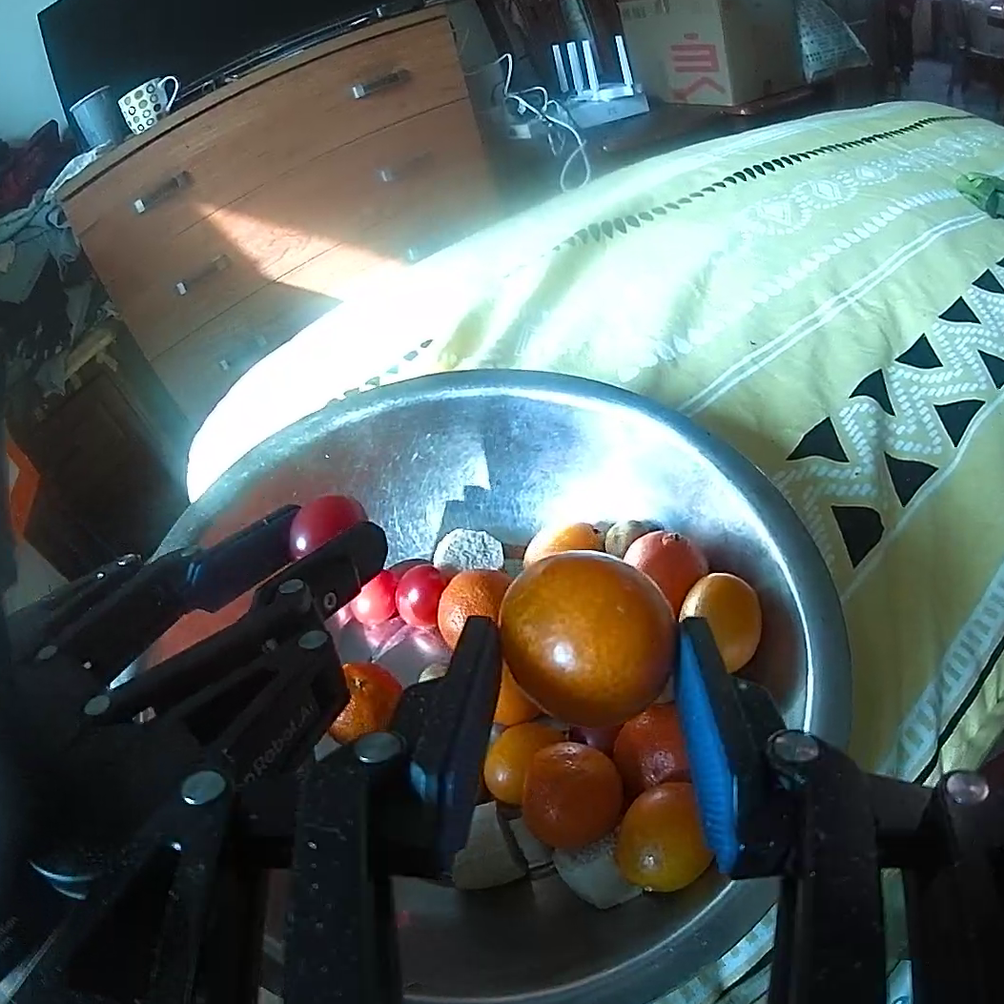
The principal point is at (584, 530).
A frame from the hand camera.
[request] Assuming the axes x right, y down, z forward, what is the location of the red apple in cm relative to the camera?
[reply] (-8.1, 0.9, 17.9)
